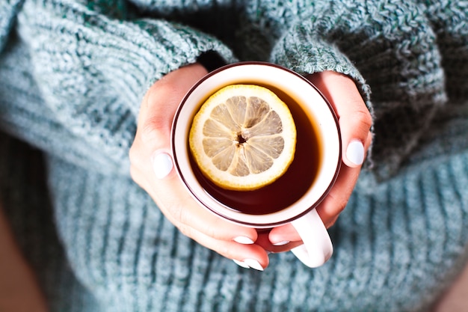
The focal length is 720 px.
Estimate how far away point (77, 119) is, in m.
0.47
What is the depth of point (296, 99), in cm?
39.2
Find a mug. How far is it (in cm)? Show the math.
Pixel: (297, 176)
Edge pixels: (220, 68), (325, 261)
Span in pixels = sqrt((325 - 220)^2 + (261 - 68)^2) = 220 px
Actual span: about 11.6 cm
Distance from the camera = focal length * actual span / span in pixels = 720 * 11.6 / 220 = 38.0 cm
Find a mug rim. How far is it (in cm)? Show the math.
Pixel: (220, 203)
Edge pixels: (184, 96), (320, 202)
Span in pixels = sqrt((320 - 184)^2 + (202 - 96)^2) = 172 px
Actual span: about 8.8 cm
Distance from the camera = focal length * actual span / span in pixels = 720 * 8.8 / 172 = 36.8 cm
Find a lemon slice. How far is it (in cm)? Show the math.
Pixel: (243, 138)
Edge pixels: (205, 176), (279, 99)
Span in pixels = sqrt((279 - 205)^2 + (176 - 99)^2) = 107 px
Actual span: about 5.8 cm
Distance from the camera = focal length * actual span / span in pixels = 720 * 5.8 / 107 = 39.0 cm
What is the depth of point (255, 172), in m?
0.39
